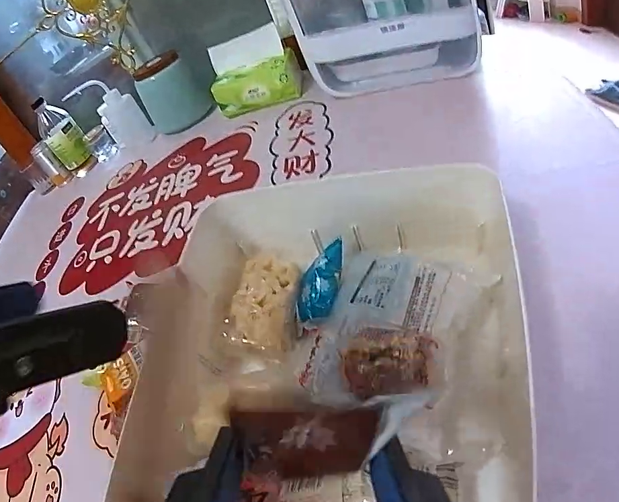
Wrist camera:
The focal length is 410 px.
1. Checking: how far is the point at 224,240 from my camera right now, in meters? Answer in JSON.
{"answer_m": 0.362}
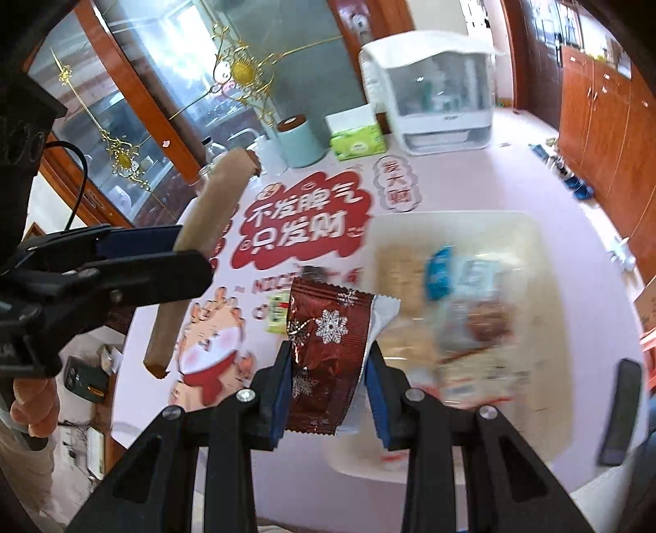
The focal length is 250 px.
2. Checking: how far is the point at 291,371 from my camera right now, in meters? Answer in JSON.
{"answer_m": 0.105}
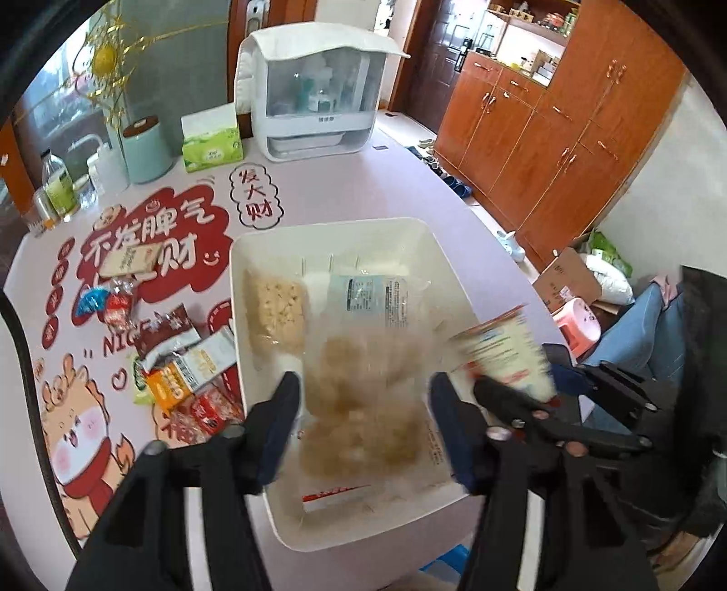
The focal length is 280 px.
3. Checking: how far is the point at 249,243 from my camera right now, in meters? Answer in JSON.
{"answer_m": 0.292}
